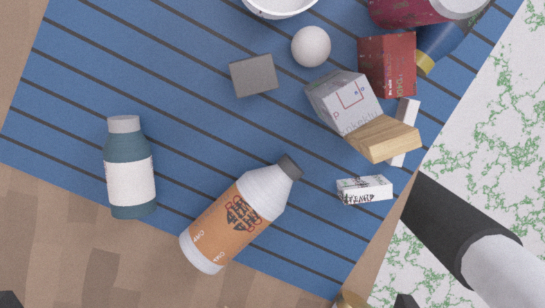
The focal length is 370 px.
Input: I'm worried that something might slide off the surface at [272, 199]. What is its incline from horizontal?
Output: 30°.
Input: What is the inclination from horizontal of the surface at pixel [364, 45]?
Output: 90°.
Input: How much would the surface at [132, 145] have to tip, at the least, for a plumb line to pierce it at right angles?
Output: 42°.
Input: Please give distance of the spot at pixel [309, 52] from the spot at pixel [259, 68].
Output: 2.4 inches.
